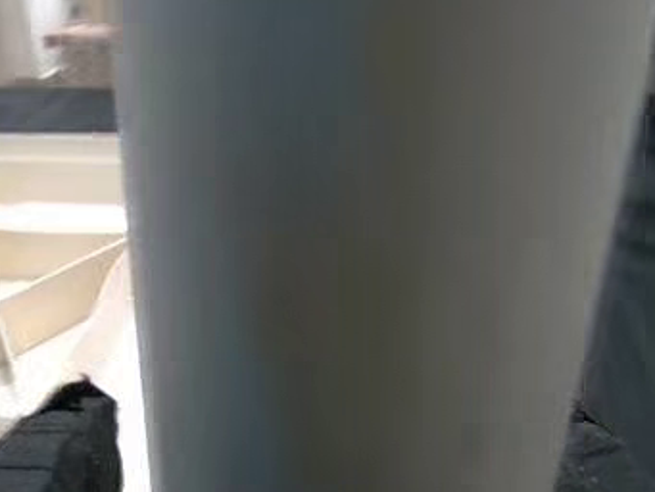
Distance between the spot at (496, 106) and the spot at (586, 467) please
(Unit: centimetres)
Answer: 4.3 cm
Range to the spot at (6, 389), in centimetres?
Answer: 33.2 cm
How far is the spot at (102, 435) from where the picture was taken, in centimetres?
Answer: 9.0 cm
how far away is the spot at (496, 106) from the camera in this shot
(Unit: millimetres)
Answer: 47 mm
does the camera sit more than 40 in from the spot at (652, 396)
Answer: no
